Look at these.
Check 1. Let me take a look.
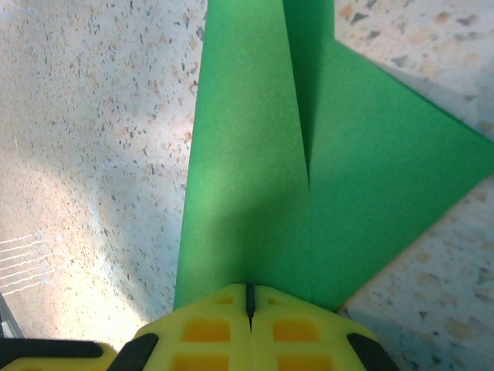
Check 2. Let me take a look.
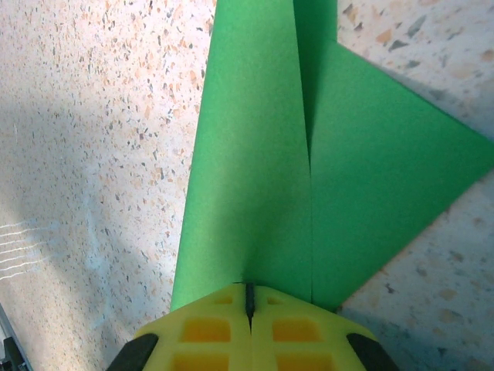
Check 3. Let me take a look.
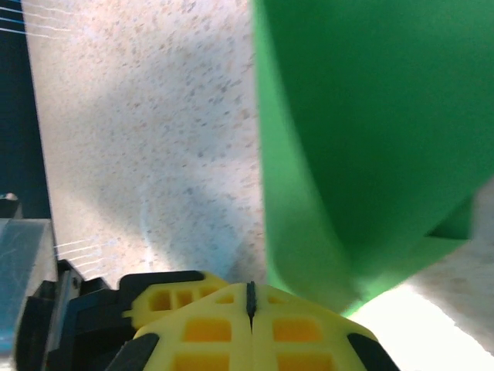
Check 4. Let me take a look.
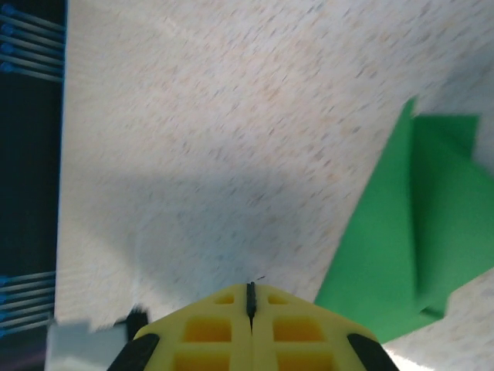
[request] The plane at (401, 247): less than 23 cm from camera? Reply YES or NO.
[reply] YES
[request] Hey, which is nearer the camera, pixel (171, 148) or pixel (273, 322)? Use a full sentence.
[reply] Of pixel (273, 322) and pixel (171, 148), the one nearer the lens is pixel (273, 322).
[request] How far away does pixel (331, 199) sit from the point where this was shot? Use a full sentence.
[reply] From the look of it, pixel (331, 199) is 18.6 cm from the camera.
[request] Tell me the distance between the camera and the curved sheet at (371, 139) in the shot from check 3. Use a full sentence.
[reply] The curved sheet at (371, 139) in the shot from check 3 appears at a camera distance of 9.3 cm.
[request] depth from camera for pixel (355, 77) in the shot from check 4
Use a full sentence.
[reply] Seen from the camera, pixel (355, 77) in the shot from check 4 lies at a depth of 17.7 cm.
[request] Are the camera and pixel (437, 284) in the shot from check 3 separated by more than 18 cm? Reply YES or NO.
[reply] NO
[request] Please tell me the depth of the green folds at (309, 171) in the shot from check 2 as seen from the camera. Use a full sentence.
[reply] Measured from the camera, the green folds at (309, 171) in the shot from check 2 is 7.3 cm away.
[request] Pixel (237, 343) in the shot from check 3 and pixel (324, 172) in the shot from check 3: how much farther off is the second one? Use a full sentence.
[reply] The difference in camera distance, pixel (324, 172) in the shot from check 3 minus pixel (237, 343) in the shot from check 3, is 4.9 cm.
